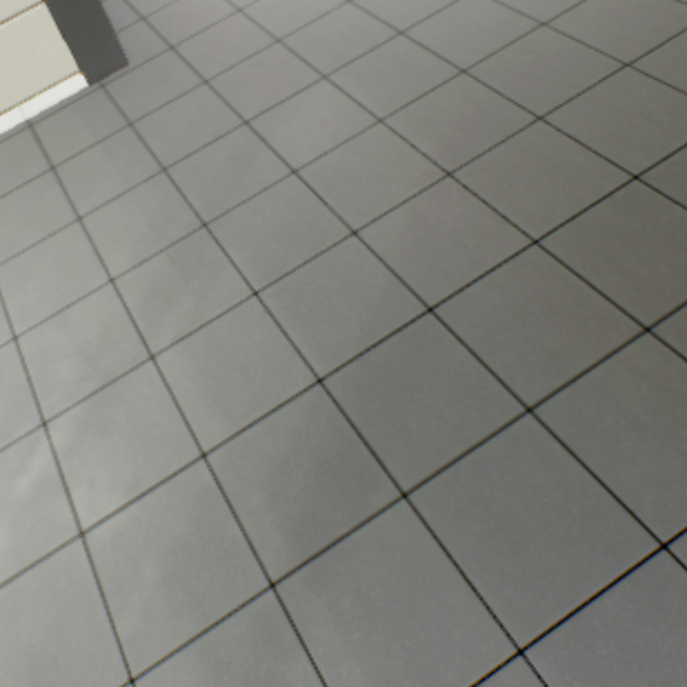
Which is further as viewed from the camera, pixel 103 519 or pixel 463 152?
pixel 463 152

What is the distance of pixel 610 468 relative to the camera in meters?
2.45

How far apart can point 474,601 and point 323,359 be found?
3.01 ft

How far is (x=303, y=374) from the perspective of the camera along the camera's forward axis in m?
2.76

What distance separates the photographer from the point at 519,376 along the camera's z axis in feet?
8.66

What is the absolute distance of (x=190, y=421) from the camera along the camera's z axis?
2.72 m

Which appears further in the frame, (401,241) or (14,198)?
(14,198)

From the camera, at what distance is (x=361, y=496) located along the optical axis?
2499 millimetres

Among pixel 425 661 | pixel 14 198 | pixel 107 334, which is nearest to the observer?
pixel 425 661

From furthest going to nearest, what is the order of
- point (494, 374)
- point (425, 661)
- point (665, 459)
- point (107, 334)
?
point (107, 334) > point (494, 374) > point (665, 459) > point (425, 661)

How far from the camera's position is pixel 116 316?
3031 millimetres

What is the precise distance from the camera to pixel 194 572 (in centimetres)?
244

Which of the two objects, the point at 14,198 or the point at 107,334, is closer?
the point at 107,334

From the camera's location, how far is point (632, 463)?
2.45m

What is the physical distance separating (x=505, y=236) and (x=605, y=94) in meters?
0.92

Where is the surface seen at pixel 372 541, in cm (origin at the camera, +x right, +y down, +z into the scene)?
(6, 59, 242)

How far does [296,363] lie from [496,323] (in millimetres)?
743

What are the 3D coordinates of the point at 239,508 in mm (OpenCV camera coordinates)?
(-372, 534, 2531)

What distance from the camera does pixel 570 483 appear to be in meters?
2.44

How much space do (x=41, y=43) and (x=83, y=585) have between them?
2.92m

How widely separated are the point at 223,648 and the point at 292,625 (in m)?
0.22

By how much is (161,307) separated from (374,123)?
54.1 inches

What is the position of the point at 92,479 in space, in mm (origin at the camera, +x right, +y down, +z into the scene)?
(-940, 491, 2656)
